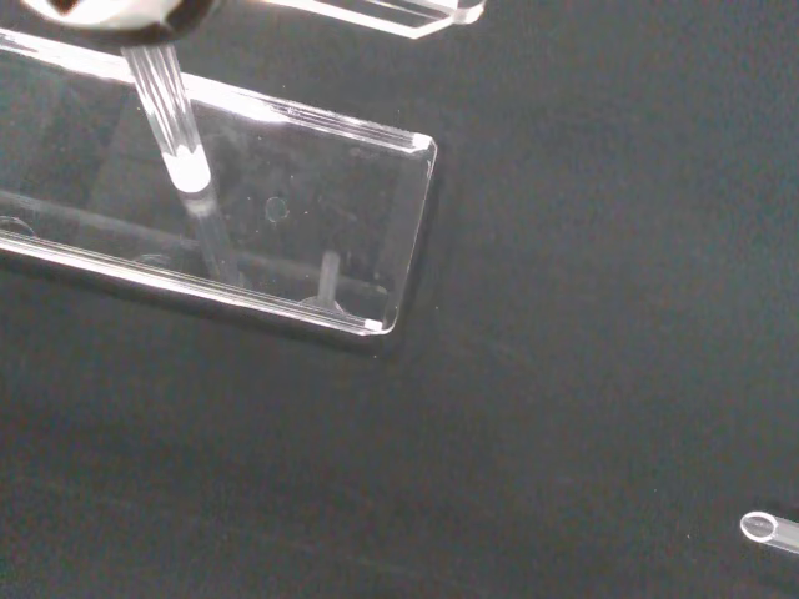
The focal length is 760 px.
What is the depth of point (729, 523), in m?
0.310
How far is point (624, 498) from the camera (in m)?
0.309
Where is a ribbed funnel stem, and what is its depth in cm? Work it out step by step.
Position in the image: (164, 106)
Edge pixels: (150, 124), (191, 109)
Size in pixels = √((191 − 150)² + (124 − 109)²) = 44 px
Real size ≈ 1.6 cm
Depth = focal length × real size ÷ size in pixels = 760 × 1.6 ÷ 44 = 27.6 cm
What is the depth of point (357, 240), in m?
0.334
